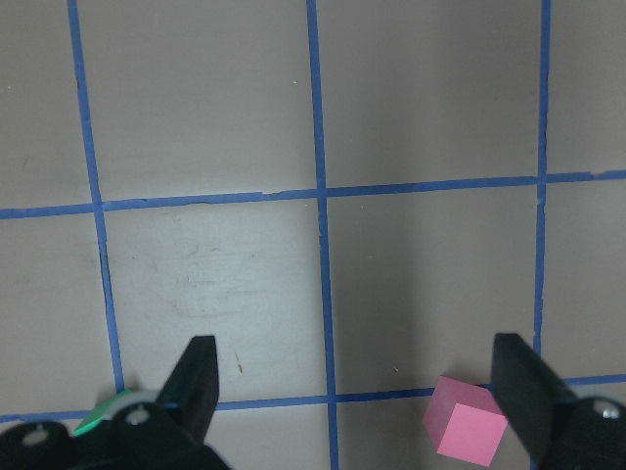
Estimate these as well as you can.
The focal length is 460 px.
### Which is at a greater distance from the camera, the point at (172, 233) or the point at (199, 436)?
the point at (172, 233)

### In this picture, how far from the camera is the point at (80, 396)? (Unit: metres)
0.51 m

### What's the camera's distance to the point at (478, 229)? (Unit: metres)
0.50 m

### Depth to the point at (547, 50), please. (Unit: metres)
0.47 m

### If I'm looking through this camera, how far away is the point at (590, 375)? (Unit: metres)
0.53 m

### dist the point at (506, 108) to the point at (172, 233)? (Unit: metres)
0.38 m

### Has the point at (506, 108) got more than 0.7 m of space between it and the camera?
no

